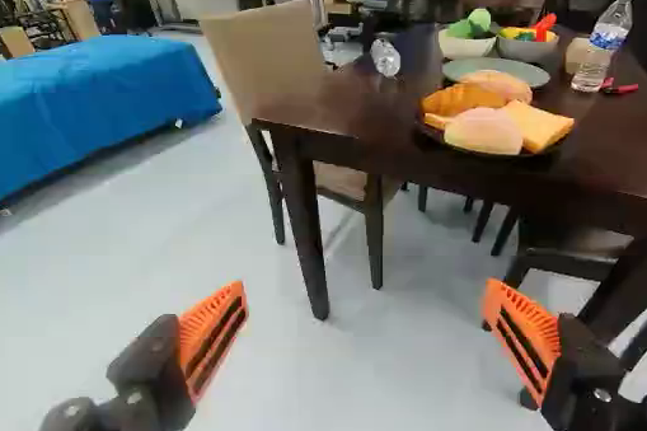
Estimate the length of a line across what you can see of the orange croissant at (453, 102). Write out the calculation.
Physical size ≈ 12.7 cm
Edge pixels: (423, 113), (493, 90)
Size in pixels = √((493 - 423)² + (113 - 90)²) = 74 px
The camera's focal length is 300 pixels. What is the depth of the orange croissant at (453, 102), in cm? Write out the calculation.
Distance = focal length · physical size / size in pixels = 300 · 12.7 / 74 = 51.5 cm
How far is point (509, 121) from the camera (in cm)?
43.5
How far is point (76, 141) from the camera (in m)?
1.585
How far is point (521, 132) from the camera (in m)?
0.457
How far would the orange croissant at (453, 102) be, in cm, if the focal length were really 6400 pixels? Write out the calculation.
Distance = focal length · physical size / size in pixels = 6400 · 12.7 / 74 = 1098.4 cm
